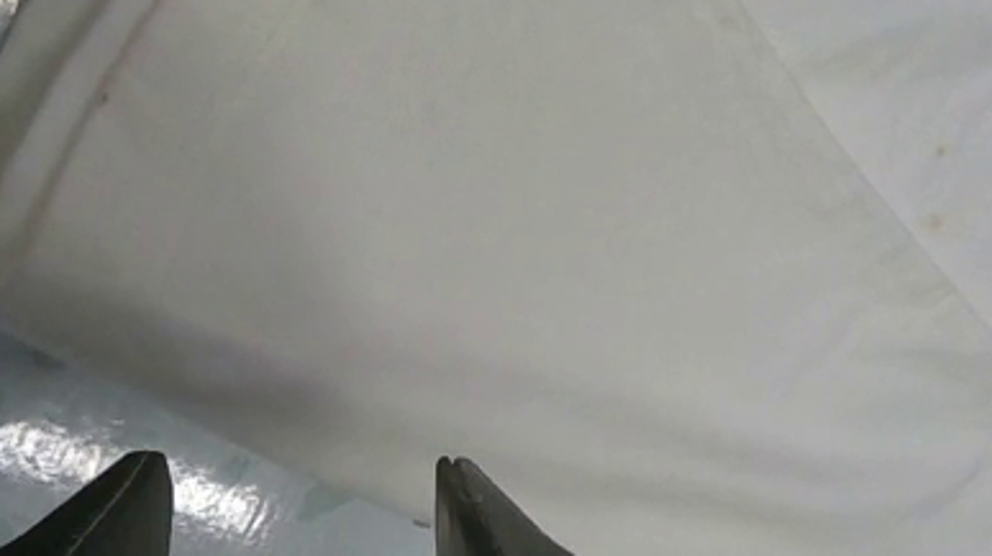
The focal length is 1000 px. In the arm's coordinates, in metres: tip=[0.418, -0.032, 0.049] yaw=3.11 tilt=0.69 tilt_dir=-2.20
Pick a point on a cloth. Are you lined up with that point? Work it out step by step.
Cloth: pixel (385, 144)
Where the gripper would land if it went straight down: (219, 388)
Gap right in the image ≈ 0.033 m
Gap up in the image ≈ 0.042 m
Image right, in the arm's axes = (cos(yaw), sin(yaw)) = (cos(3.11), sin(3.11)) = (-1.000, 0.032)
Image up, in the arm's axes = (-sin(yaw), cos(yaw)) = (-0.032, -1.000)
Move = gap right × image right + gap up × image up = 0.033 × (-1.000, 0.032) + 0.042 × (-0.032, -1.000) = (-0.034, -0.041) m
New position = tip + move = (0.418, -0.032) + (-0.034, -0.041) = (0.384, -0.073) m
Distance to move = √((-0.034)² + (-0.041)²) = 0.053 m
Lined up (within 0.02 m)? 0.053 ≥ 0.02, so no
